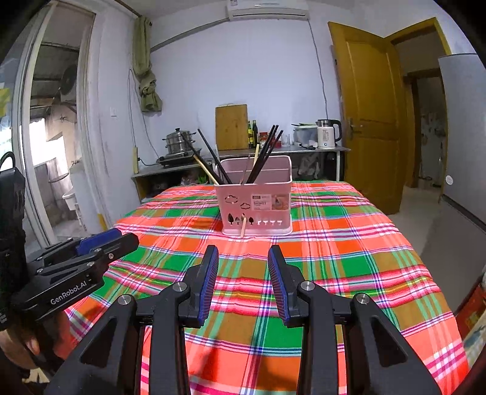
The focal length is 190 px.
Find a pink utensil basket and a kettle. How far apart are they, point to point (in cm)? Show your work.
Pink utensil basket: at (264, 202), depth ~ 34.6 cm
Kettle: at (326, 132), depth ~ 126.4 cm
Gap in the image plane ~ 82.4 cm
Depth gap = 126.4 - 34.6 = 91.8 cm
Total distance = sqrt(gap in the image plane**2 + depth gap**2) = sqrt(82.4**2 + 91.8**2) = 123.4 cm
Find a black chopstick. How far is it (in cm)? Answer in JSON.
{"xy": [220, 166], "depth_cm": 37.3}
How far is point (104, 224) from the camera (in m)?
1.311
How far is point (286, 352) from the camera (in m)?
0.148
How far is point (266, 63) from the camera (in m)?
1.454
